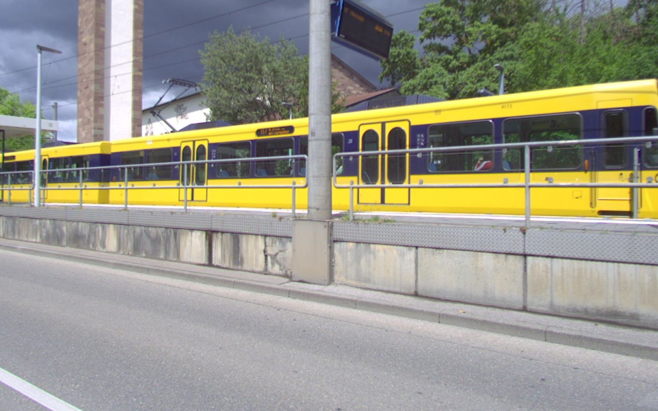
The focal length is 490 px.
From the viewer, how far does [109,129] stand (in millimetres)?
40143

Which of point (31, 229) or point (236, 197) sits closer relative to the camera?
point (31, 229)

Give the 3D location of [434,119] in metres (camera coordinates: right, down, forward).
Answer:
(2.46, -1.98, 11.58)

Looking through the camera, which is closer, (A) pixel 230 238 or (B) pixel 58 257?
(A) pixel 230 238

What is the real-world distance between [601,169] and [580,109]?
1.21m

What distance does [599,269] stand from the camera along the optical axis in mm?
4858

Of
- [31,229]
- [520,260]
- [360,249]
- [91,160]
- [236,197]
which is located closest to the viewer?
[520,260]

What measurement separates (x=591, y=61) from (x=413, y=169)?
10756 mm

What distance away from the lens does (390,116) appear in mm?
12215

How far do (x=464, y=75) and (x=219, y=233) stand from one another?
18.2 metres

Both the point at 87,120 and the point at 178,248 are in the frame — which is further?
the point at 87,120

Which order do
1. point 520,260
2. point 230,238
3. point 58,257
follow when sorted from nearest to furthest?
1. point 520,260
2. point 230,238
3. point 58,257

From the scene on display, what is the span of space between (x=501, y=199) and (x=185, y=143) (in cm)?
1062

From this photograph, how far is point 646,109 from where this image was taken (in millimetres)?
9434

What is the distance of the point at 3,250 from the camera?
1102 centimetres

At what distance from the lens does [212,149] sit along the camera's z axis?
51.9 ft

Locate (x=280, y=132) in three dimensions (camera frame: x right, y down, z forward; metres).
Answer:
(-1.43, -2.09, 14.22)

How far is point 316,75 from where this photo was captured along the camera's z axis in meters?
6.72

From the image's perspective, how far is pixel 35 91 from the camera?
11.5 metres

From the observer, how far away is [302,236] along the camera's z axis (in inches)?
266

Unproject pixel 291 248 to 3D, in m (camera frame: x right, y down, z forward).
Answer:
(-0.55, 0.59, 6.95)

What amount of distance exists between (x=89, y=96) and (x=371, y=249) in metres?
40.9

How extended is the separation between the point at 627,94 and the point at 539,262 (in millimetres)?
6200
